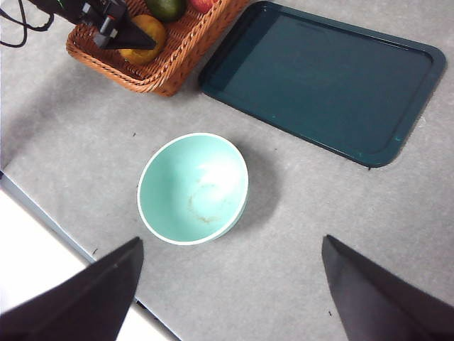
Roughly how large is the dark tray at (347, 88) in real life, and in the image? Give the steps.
Physical span ≈ 27.0 cm
Edges: (229, 33), (418, 114)
Apparent span = √((418 − 229)² + (114 − 33)²) = 206 px
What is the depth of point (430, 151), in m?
0.33
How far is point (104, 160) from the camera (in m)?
0.44
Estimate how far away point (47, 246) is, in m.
0.41
